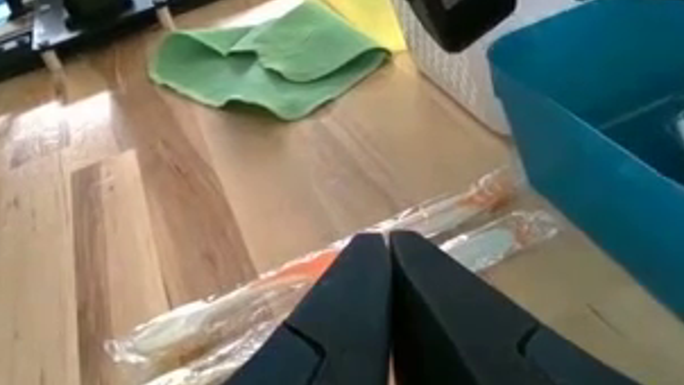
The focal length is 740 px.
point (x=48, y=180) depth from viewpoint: 473mm.
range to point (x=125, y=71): 588mm.
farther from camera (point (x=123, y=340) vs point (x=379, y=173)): Point (x=379, y=173).
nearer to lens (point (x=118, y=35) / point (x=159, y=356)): Point (x=159, y=356).
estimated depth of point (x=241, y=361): 306mm.
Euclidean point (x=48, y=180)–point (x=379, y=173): 226mm.
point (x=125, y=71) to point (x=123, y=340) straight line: 312mm.
